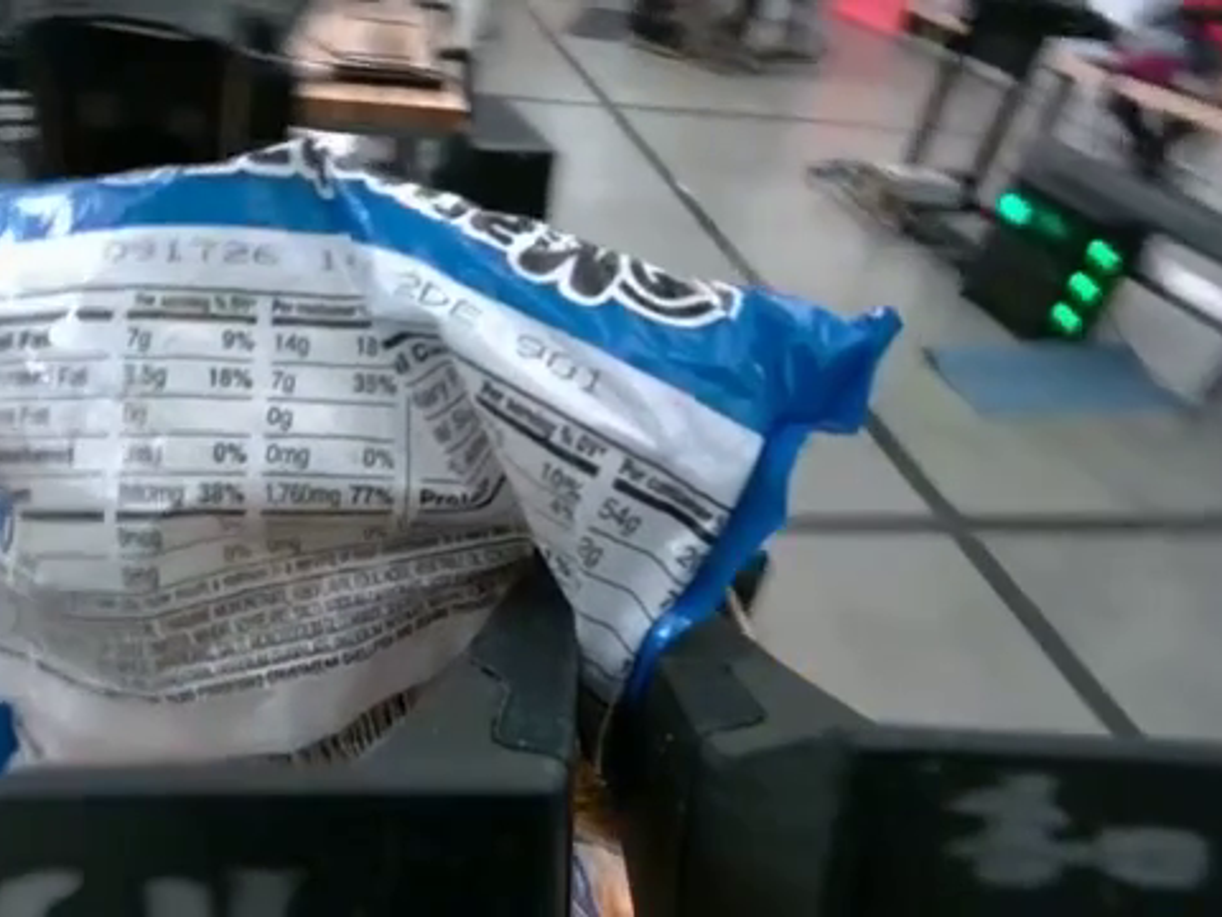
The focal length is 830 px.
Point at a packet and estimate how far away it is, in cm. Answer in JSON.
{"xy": [283, 383], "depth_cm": 9.5}
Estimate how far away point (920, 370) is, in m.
2.621
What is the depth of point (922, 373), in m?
2.609
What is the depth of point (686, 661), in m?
0.075
